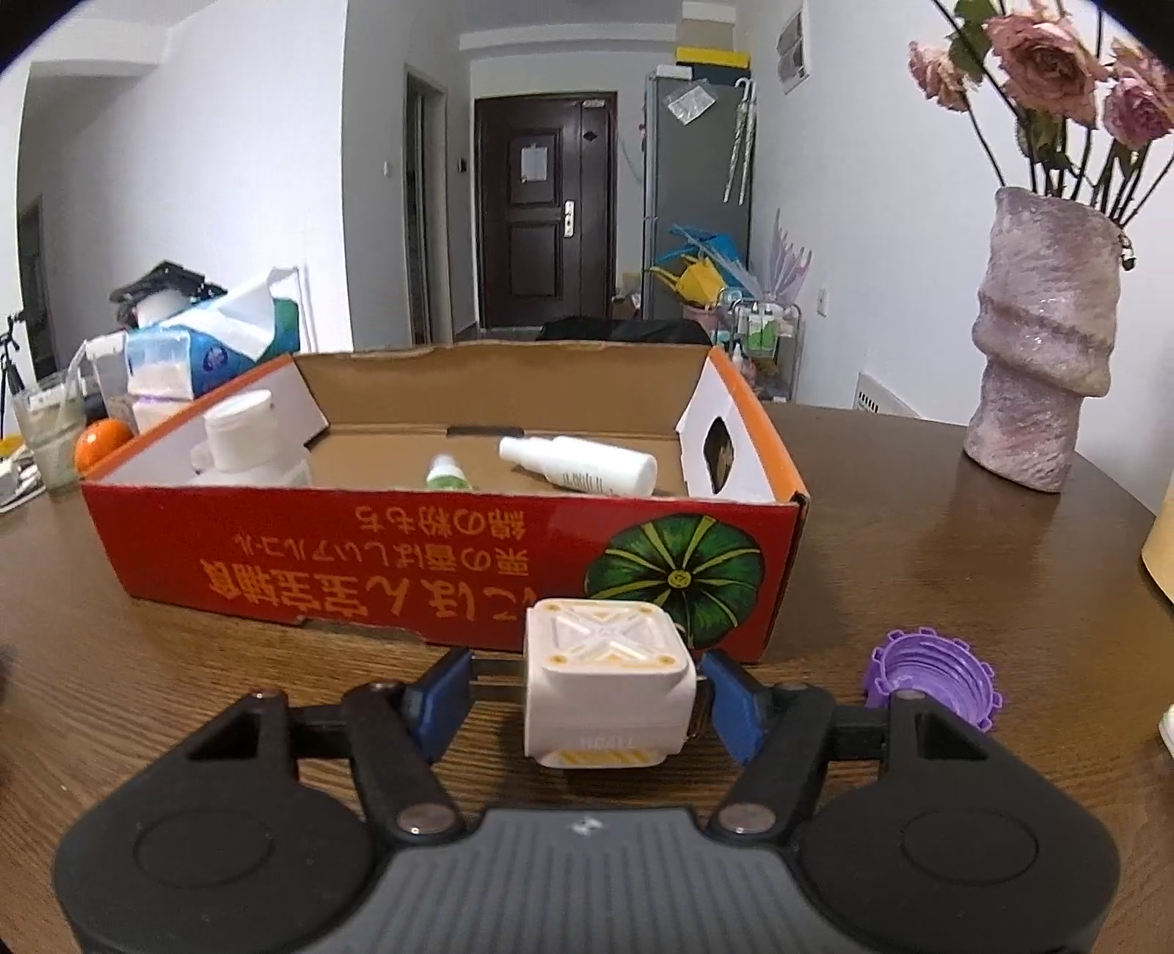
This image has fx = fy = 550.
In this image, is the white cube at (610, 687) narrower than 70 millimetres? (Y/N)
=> Y
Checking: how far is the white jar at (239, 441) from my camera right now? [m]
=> 0.24 metres
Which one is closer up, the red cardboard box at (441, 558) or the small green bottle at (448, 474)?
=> the red cardboard box
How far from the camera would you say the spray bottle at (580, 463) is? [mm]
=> 292 millimetres
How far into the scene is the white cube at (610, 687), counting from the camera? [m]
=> 0.11 metres
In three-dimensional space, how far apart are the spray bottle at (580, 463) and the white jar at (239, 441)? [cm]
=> 18 centimetres
